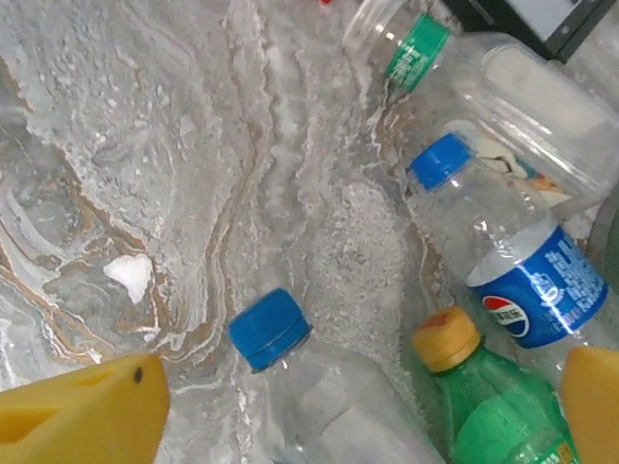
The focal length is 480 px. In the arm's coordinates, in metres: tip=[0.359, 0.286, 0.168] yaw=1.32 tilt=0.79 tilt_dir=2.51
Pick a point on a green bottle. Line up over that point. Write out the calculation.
Green bottle: pixel (493, 432)
Spot straight below the gripper: (271, 354)
Offset right in the picture ≈ 0.096 m
Offset up in the picture ≈ -0.036 m
Picture right, in the arm's axes = (cos(yaw), sin(yaw)) = (cos(1.32), sin(1.32)) = (0.248, 0.969)
Picture up, in the arm's axes = (-sin(yaw), cos(yaw)) = (-0.969, 0.248)
Move = offset right × picture right + offset up × picture up = 0.096 × (0.248, 0.969) + (-0.036) × (-0.969, 0.248) = (0.059, 0.084) m
Goal = tip + move = (0.359, 0.286) + (0.059, 0.084) = (0.418, 0.370) m
Distance to move = √(0.059² + 0.084²) = 0.103 m
Lined up already (within 0.02 m)? 0.103 ≥ 0.02, so no
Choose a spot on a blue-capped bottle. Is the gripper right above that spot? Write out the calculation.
Blue-capped bottle: pixel (316, 402)
Spot straight below the gripper: (271, 354)
Offset right in the picture ≈ 0.016 m
Offset up in the picture ≈ -0.019 m
Picture right, in the arm's axes = (cos(yaw), sin(yaw)) = (cos(1.32), sin(1.32)) = (0.248, 0.969)
Picture up, in the arm's axes = (-sin(yaw), cos(yaw)) = (-0.969, 0.248)
Move = offset right × picture right + offset up × picture up = 0.016 × (0.248, 0.969) + (-0.019) × (-0.969, 0.248) = (0.022, 0.011) m
Goal = tip + move = (0.359, 0.286) + (0.022, 0.011) = (0.381, 0.297) m
Distance to move = √(0.022² + 0.011²) = 0.025 m
Lined up (within 0.02 m)? 0.025 ≥ 0.02, so no
